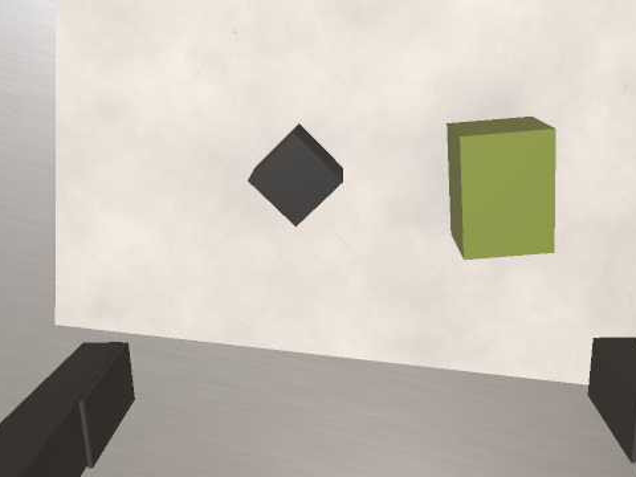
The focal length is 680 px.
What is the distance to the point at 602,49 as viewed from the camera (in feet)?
1.065

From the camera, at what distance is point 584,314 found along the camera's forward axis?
0.368 metres

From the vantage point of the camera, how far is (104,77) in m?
0.338

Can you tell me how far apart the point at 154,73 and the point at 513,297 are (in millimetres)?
219

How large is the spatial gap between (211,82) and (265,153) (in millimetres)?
43

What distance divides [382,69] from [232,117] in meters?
0.078

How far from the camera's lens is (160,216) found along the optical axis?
1.177 ft

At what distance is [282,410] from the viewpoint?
1.293ft

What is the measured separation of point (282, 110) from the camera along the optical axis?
0.340 meters

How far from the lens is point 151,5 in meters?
0.327

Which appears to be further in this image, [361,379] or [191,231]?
[361,379]

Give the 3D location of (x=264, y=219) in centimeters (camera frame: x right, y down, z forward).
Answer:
(-2.8, -1.0, 35.7)

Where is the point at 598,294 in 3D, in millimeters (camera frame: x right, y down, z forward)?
(153, 31, 364)

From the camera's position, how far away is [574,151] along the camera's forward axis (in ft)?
1.117

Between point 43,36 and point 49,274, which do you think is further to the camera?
point 49,274

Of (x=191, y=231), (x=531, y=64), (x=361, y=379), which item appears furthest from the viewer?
(x=361, y=379)

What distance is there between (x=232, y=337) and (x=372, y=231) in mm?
98

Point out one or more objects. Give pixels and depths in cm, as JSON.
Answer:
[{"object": "block", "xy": [297, 175], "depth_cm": 31.7}]
